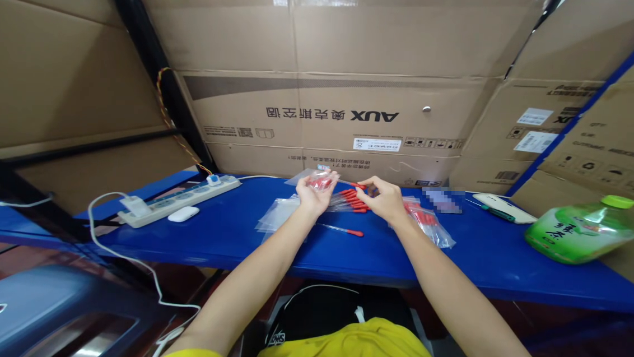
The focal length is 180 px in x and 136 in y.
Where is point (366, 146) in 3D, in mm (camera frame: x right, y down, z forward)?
(160, -137, 551)

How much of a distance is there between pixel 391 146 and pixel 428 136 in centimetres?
11.1

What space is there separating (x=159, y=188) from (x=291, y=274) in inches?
21.25

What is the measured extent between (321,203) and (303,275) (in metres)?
0.251

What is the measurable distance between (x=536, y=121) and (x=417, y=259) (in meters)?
0.602

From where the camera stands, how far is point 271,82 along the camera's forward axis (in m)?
0.489

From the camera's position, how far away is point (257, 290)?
29.3 cm

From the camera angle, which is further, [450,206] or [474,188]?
[474,188]

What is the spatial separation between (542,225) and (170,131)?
41.32 inches

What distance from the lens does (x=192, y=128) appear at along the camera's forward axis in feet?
2.106

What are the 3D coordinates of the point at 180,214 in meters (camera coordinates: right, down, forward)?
(-0.345, 0.120, 0.504)

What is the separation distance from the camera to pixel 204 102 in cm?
57.5

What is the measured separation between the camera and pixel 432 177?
605mm

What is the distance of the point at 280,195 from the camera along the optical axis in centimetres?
71.3

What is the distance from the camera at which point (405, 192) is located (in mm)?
678

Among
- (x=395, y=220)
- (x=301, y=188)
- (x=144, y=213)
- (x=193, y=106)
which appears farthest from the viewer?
(x=193, y=106)

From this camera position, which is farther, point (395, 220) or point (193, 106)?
point (193, 106)

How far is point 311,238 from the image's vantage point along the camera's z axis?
462 millimetres

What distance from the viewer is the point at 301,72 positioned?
453 millimetres

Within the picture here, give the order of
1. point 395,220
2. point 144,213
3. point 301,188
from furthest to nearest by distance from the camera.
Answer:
point 144,213 → point 301,188 → point 395,220

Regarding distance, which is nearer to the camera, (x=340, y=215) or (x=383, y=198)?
(x=383, y=198)

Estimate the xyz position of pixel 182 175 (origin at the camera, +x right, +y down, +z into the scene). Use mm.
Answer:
(-471, -15, 691)

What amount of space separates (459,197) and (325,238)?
1.620ft
